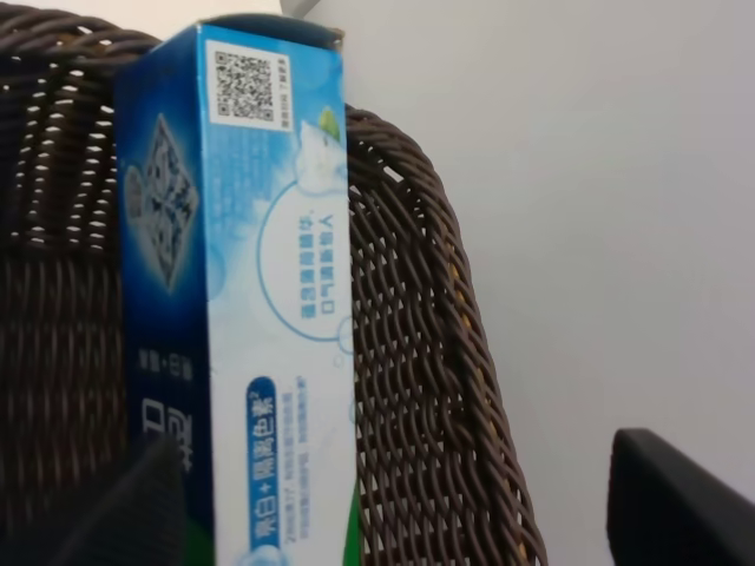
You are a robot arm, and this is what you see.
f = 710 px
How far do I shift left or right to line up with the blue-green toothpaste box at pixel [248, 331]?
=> left 3.4 cm
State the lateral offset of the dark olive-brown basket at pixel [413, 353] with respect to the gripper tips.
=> right 1.0 cm
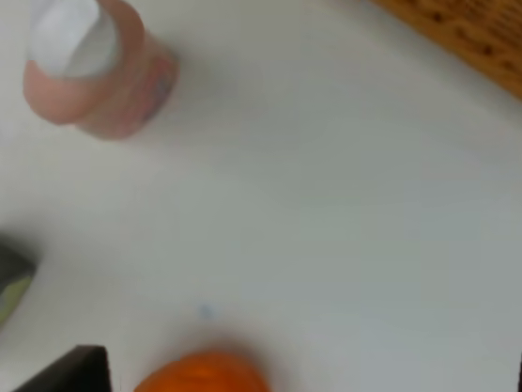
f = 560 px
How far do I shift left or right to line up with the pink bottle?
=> left 7.2 cm
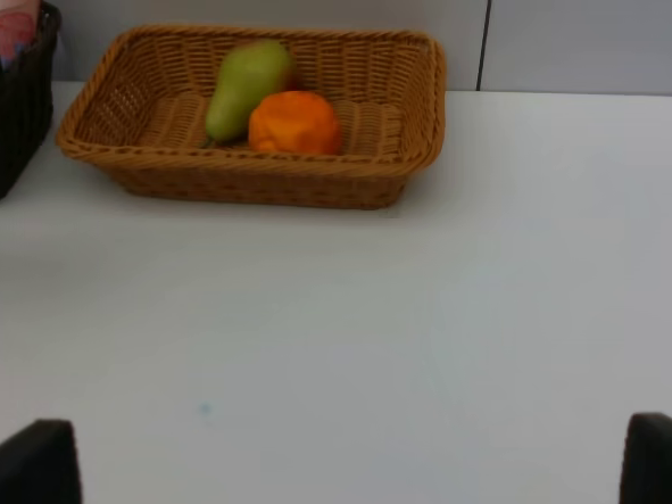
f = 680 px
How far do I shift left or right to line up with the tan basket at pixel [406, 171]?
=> right 5.2 cm
